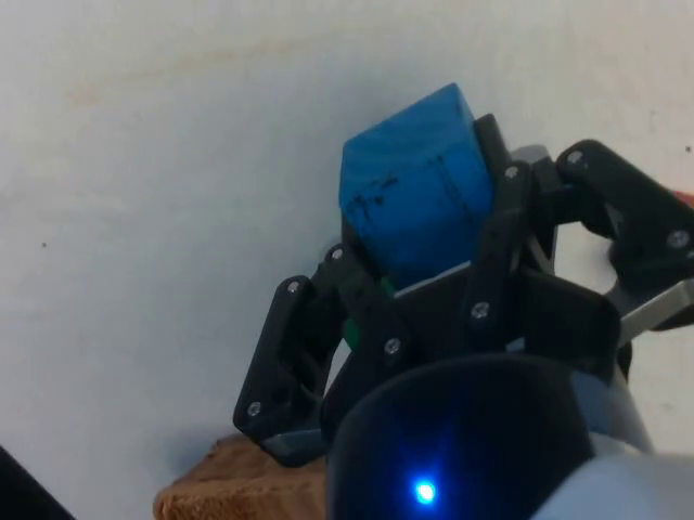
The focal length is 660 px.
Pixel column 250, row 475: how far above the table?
2 inches.

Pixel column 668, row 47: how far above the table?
0 inches.

